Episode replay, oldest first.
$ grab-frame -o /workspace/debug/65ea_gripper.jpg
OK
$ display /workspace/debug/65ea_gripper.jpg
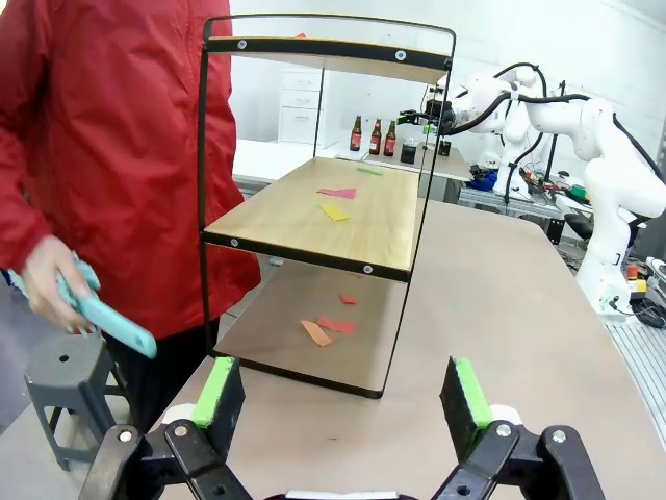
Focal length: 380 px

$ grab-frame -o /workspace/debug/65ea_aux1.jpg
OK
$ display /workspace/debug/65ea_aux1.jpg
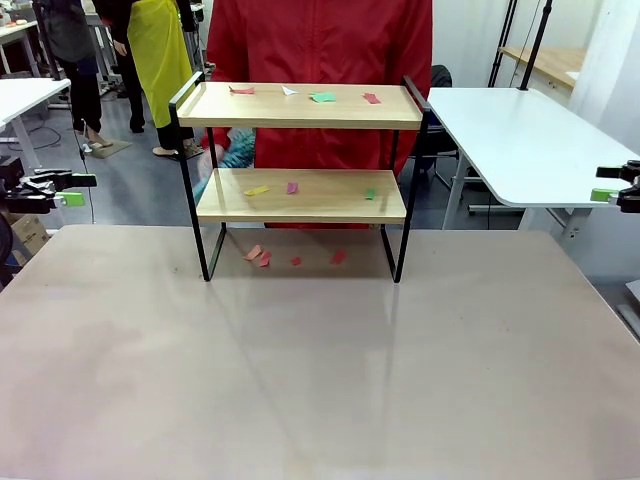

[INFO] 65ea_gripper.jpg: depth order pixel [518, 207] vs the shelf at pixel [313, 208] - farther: Pixel [518, 207].
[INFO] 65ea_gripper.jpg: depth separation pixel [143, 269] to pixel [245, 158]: 0.806 m.
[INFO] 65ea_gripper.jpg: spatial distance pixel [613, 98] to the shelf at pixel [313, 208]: 4.150 m.
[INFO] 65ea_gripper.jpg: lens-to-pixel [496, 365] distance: 0.456 m.
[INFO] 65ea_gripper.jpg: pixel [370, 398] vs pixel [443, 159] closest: Pixel [370, 398].
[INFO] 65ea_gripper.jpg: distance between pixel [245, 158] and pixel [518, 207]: 1.388 m.
